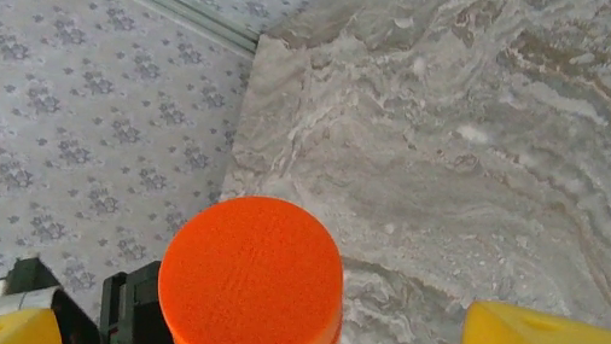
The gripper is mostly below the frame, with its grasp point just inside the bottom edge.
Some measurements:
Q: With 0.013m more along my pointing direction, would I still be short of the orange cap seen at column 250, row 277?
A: yes
